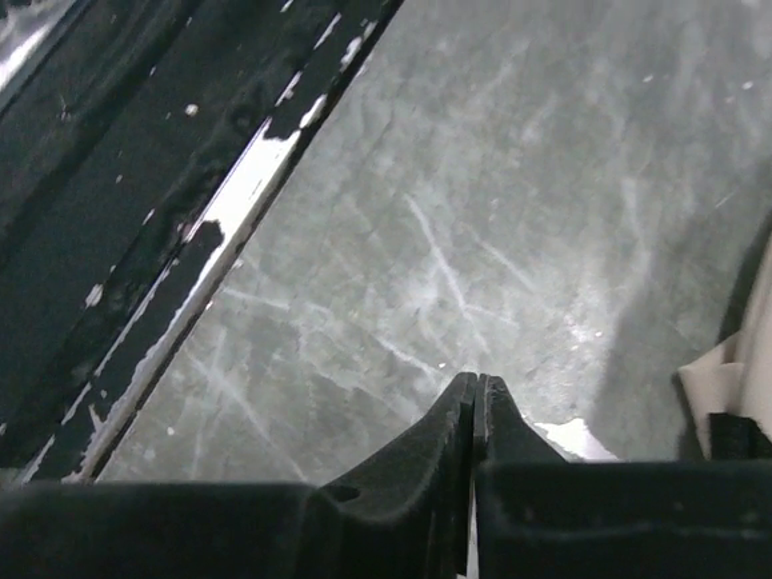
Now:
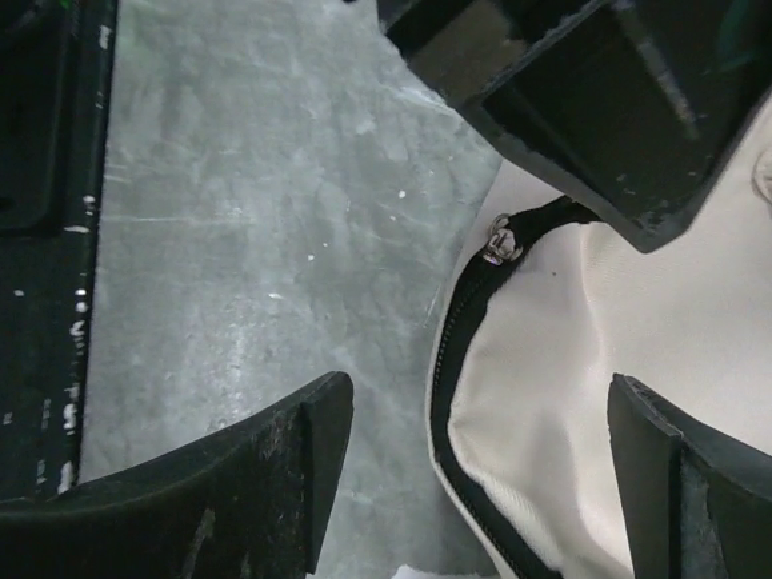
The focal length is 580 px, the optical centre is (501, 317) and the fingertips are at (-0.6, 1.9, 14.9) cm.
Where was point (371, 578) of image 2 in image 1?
[546, 412]
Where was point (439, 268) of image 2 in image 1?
[742, 175]
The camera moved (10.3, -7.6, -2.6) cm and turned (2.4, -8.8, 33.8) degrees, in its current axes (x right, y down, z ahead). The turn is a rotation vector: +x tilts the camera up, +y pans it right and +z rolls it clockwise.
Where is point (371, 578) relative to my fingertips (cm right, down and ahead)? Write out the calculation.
In image 1: (546, 412)
Lens distortion: small
Without the rotation = (546, 412) rotated by (-2.4, 8.8, -33.8) degrees = (688, 370)
Parallax in x = 688 - 371 = 317 px
Pixels from centre = 688 - 501 = 187 px
Depth = (focal length × move right - pixels from centre × move ahead) / parallax = (580 × 10.3 - 187 × (-2.6)) / 317 = (5974 - (-486.2)) / 317 = 6460.2 / 317 = 20.4 cm
Right of the camera = (x - centre x) × depth / focal length = (371 - 501) × 20.4 / 580 = -4.6 cm
Down from the camera = (y - centre y) × depth / focal length = (578 - 317) × 20.4 / 580 = 9.2 cm
From the fingertips = (right, down, depth) - fingertips = (-4.6, 9.2, 20.4) - (-0.6, 1.9, 14.9) = (-4.0, 7.3, 5.5) cm
If I closed now, would that point be between the fingertips? no
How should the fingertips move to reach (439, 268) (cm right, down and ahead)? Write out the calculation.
In image 1: (742, 175)
Lens distortion: small
Without the rotation = (742, 175) rotated by (-2.4, 8.8, -33.8) degrees = (721, 50)
Parallax in x = 721 - 439 = 282 px
Pixels from centre = 721 - 501 = 220 px
Depth = (focal length × move right - pixels from centre × move ahead) / parallax = (580 × 10.3 - 220 × (-2.6)) / 282 = (5974 - (-572)) / 282 = 6546 / 282 = 23.2 cm
Right of the camera = (x - centre x) × depth / focal length = (439 - 501) × 23.2 / 580 = -2.5 cm
Down from the camera = (y - centre y) × depth / focal length = (268 - 317) × 23.2 / 580 = -2.0 cm
From the fingertips = (right, down, depth) - fingertips = (-2.5, -2.0, 23.2) - (-0.6, 1.9, 14.9) = (-1.9, -3.9, 8.3) cm
If I closed now, would that point be between the fingertips? no
